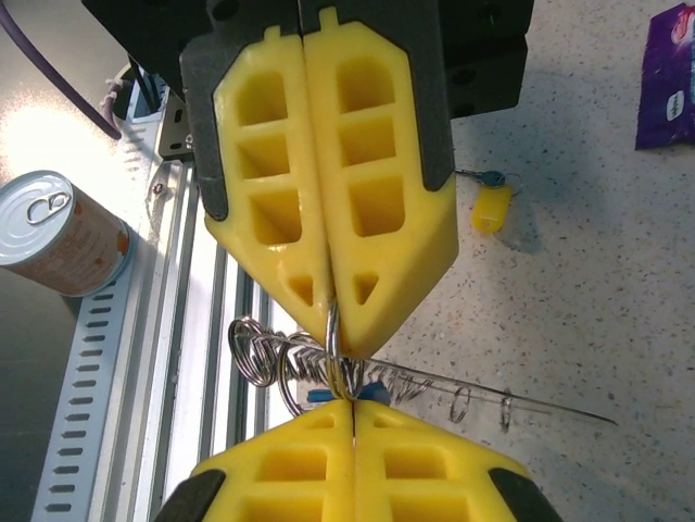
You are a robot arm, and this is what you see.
Query: hand right of the yellow-headed key located at x=491, y=206? Answer in JSON.
Result: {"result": false}
Query: Given a maximum fingertip travel of 0.4 meters, is the can located at x=60, y=234 out of reach of the gripper? Answer in JSON.
Result: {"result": false}
